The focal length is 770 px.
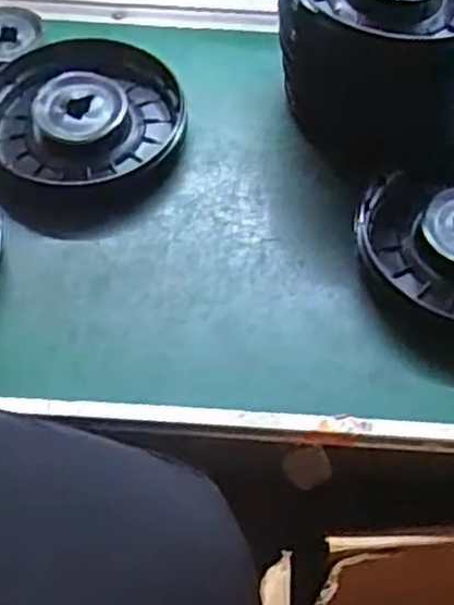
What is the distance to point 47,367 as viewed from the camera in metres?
0.455

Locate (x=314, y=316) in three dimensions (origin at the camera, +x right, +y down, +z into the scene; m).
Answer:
(0.053, 0.008, 0.472)

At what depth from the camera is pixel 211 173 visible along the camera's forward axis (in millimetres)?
520

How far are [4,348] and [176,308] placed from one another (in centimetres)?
10.3

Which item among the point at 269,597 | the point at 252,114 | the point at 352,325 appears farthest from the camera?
the point at 252,114

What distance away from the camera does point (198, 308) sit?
1.564 ft

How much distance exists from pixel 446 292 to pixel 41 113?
28.7 cm

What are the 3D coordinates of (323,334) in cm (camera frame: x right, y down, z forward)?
(5.8, 1.9, 46.4)

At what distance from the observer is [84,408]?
0.435 meters

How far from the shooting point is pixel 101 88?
0.527 m

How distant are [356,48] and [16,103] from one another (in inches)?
9.43

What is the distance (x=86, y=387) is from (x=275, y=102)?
25.0 centimetres

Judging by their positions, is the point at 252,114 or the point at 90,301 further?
the point at 252,114

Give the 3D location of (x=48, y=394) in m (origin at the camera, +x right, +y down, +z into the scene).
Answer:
(-0.100, 0.051, 0.442)

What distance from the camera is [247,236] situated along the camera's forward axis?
497 mm

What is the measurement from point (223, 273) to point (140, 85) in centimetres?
15.6

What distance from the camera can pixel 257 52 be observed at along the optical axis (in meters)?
0.579

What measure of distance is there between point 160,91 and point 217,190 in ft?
0.295

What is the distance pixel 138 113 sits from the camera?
54.3 centimetres

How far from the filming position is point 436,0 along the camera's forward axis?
0.457m

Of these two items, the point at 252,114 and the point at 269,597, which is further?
the point at 252,114

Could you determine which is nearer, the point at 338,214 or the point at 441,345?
the point at 441,345

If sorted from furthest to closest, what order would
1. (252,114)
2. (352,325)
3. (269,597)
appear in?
(252,114)
(352,325)
(269,597)
